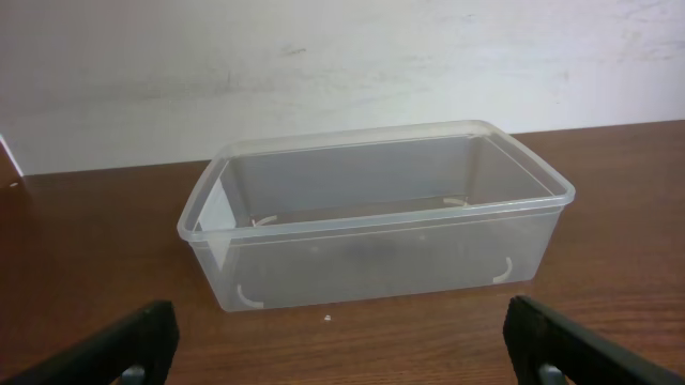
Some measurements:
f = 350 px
1. By how much should the gripper move forward to bring its tips level with the container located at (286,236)?
15.7 cm ahead.
2. how far left or right do the fingers have to go to be in line with the container
4.4 cm to the left or so.
